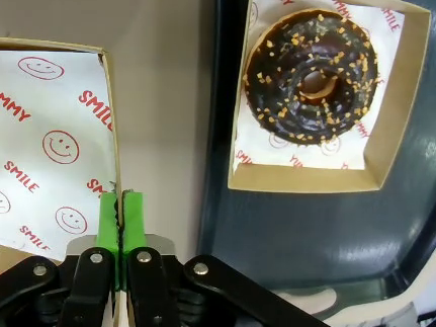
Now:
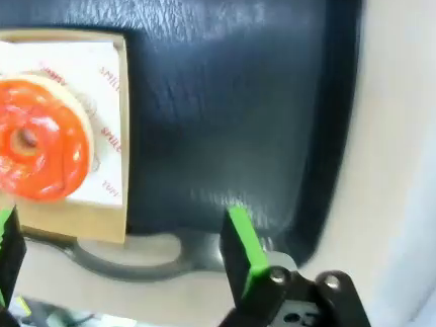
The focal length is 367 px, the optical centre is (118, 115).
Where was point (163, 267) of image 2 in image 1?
[327, 309]
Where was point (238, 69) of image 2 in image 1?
[399, 207]
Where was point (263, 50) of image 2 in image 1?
[415, 196]
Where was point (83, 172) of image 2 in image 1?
hidden
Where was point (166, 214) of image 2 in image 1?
[331, 278]
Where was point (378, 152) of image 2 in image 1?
out of view
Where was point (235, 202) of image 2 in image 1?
[371, 265]
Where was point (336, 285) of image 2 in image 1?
on the gripper
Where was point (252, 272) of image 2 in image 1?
on the gripper
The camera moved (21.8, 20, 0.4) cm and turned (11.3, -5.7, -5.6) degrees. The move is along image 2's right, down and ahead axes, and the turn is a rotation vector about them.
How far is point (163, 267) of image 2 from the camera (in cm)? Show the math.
In image 1: (327, 309)
Lens distortion: too large to triangulate
Estimated depth: about 26.0 cm
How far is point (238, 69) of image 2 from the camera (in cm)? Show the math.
In image 1: (399, 207)
Lens distortion: too large to triangulate
Estimated depth: about 22.3 cm
